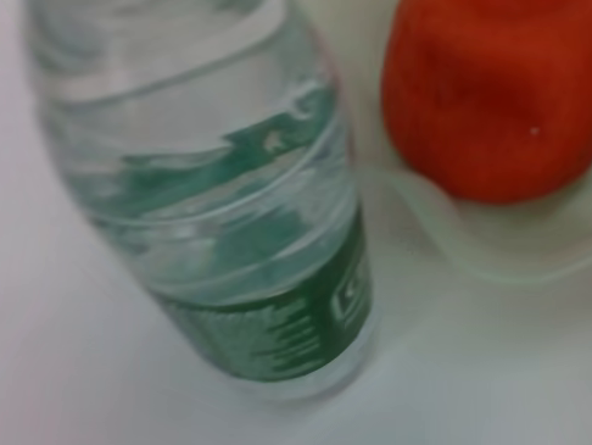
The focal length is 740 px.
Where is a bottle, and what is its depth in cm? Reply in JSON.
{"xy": [195, 129], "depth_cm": 12.6}
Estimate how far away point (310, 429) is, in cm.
23.3
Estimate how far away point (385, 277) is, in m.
0.255
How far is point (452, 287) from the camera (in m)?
0.253
